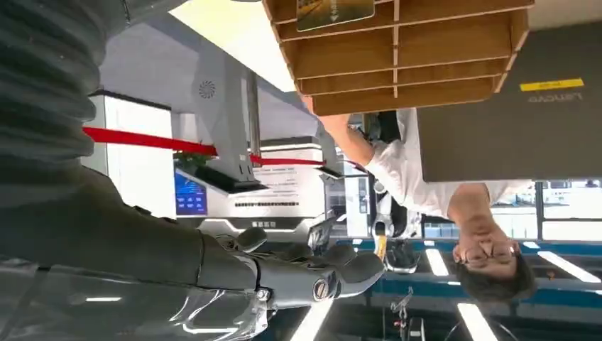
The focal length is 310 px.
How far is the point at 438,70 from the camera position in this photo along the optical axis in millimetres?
305

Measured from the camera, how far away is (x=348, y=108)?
0.355m

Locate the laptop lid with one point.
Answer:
[511,136]

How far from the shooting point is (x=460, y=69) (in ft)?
0.986

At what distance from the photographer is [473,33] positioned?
27.6cm

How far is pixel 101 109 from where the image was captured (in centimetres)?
302.6

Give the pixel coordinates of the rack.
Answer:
(397, 64)

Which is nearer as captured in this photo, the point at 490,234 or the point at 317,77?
the point at 317,77

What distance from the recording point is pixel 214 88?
4.960ft

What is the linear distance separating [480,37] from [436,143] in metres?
0.168

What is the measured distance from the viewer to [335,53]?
312mm

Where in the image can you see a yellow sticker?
(550, 84)

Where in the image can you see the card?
(334, 11)

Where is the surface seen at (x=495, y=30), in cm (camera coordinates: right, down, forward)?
(17.3, -12.7, 27.2)

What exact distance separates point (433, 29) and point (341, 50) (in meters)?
0.088

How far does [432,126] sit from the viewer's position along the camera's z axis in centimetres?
42.3

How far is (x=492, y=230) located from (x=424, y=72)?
83.6 cm

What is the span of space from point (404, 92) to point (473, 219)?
2.597 feet

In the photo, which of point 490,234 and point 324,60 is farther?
point 490,234

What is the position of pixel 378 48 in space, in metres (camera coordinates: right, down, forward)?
(0.075, -0.122, 0.300)
